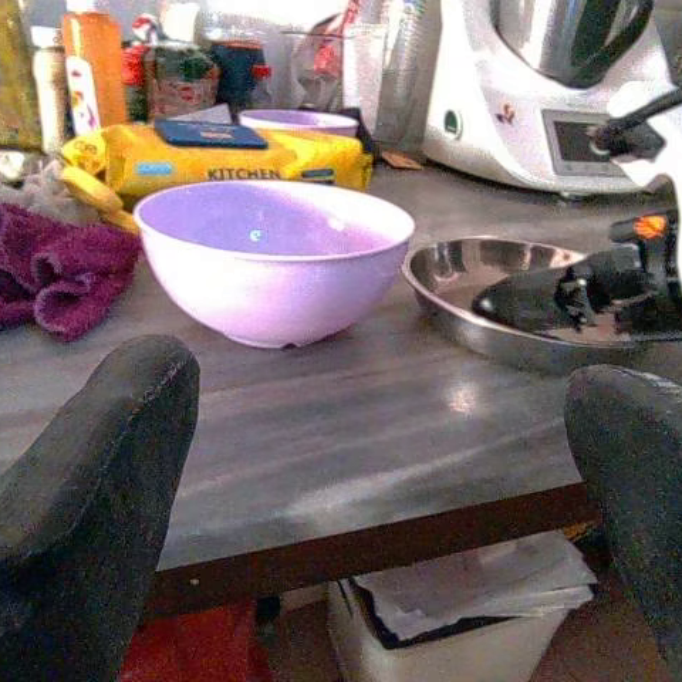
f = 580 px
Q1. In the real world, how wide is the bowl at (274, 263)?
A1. 120mm

